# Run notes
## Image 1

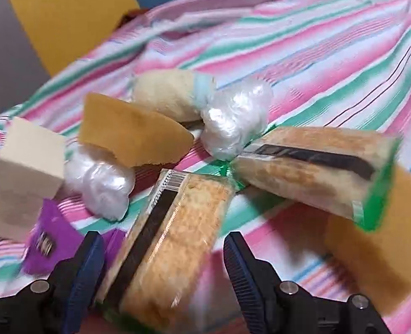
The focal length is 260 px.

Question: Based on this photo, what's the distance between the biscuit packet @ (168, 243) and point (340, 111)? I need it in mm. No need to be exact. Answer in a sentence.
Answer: The distance of the biscuit packet @ (168, 243) from point (340, 111) is about 170 mm.

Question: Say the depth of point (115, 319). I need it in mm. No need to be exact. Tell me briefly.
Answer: The z-distance from the camera to point (115, 319) is 112 mm.

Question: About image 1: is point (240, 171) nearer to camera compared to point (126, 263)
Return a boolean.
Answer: false

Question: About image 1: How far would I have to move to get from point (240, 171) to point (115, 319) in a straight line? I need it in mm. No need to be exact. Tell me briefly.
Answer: Between point (240, 171) and point (115, 319), the distance is 113 mm.

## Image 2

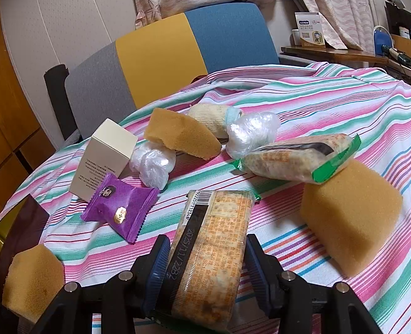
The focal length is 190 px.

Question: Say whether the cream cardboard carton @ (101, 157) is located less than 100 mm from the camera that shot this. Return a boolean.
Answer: false

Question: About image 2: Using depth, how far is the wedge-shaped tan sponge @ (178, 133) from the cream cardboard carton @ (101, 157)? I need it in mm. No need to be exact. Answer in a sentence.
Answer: The vector from the wedge-shaped tan sponge @ (178, 133) to the cream cardboard carton @ (101, 157) has a length of 89 mm.

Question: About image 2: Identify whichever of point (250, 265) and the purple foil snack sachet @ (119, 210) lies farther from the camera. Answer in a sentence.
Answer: Of point (250, 265) and the purple foil snack sachet @ (119, 210), the one farther from the camera is the purple foil snack sachet @ (119, 210).

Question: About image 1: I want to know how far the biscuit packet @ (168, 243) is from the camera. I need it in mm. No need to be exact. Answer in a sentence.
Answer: The camera sees the biscuit packet @ (168, 243) at a depth of 128 mm.

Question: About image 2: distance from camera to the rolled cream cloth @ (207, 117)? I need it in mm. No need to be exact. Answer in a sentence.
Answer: Seen from the camera, the rolled cream cloth @ (207, 117) lies at a depth of 219 mm.

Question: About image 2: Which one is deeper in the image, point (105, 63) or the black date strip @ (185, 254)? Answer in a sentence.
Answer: Given the black date strip @ (185, 254) and point (105, 63), the farther one from the lens is point (105, 63).

